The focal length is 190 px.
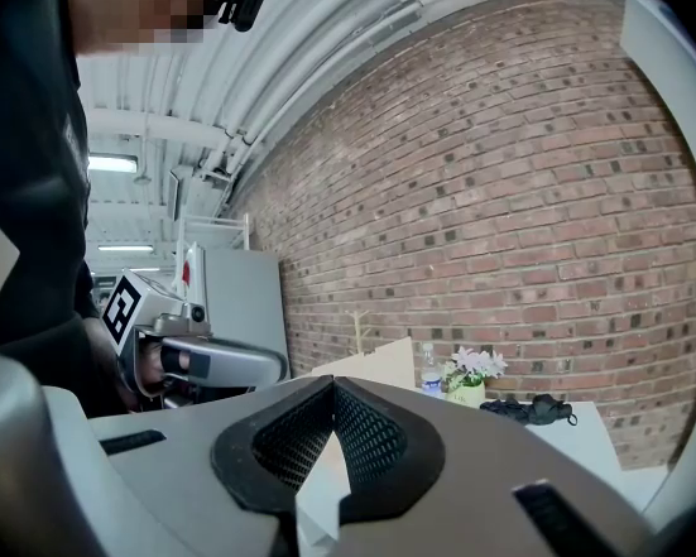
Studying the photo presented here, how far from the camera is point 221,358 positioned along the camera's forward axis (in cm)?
12.2

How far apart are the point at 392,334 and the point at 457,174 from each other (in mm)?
684

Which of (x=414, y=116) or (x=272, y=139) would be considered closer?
(x=414, y=116)

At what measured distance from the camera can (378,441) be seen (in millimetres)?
65

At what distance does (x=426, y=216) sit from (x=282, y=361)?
72.8 centimetres

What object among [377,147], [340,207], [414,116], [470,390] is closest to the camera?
[470,390]

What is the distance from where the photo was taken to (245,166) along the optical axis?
178.0 centimetres

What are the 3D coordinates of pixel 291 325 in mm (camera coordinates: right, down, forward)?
(-404, 335, 1300)

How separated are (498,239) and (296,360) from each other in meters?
1.347

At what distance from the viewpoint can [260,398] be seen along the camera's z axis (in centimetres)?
7.5

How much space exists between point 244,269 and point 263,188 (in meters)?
0.941

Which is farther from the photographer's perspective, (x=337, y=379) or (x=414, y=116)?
(x=414, y=116)

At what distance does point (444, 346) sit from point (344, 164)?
99.4cm

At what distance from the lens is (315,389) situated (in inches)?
3.56

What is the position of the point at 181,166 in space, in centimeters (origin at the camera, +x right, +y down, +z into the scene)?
(-184.3, -128.5, 150.8)

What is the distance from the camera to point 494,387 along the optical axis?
528 millimetres

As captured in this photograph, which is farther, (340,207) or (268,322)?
(268,322)

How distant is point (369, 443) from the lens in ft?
0.228

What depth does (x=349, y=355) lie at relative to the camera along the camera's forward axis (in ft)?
3.141

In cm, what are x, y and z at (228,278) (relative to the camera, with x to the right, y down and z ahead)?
(-69.1, -0.2, 97.9)

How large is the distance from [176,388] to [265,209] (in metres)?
1.672

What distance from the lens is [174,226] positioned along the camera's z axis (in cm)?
240.0

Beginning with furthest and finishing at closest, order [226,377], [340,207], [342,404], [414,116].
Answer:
[340,207] → [414,116] → [226,377] → [342,404]
